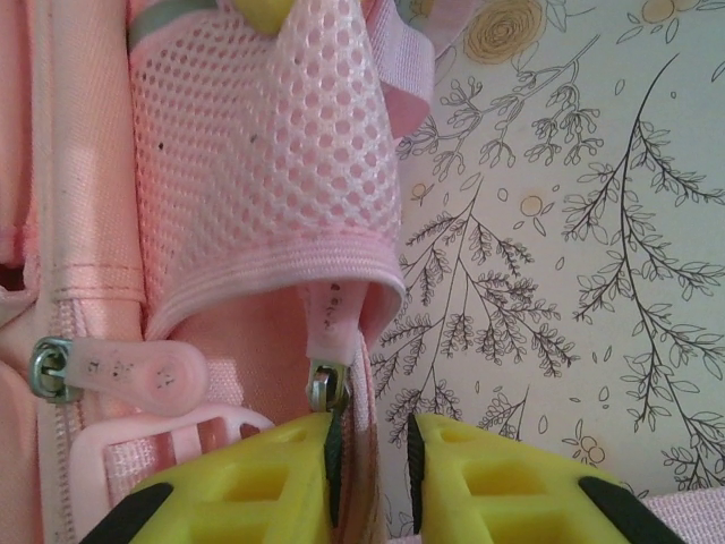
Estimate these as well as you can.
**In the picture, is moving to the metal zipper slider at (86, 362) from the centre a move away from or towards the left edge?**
towards

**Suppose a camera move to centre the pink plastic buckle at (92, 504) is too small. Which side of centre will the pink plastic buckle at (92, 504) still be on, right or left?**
left

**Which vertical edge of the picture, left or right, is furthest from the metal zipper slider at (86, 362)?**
right

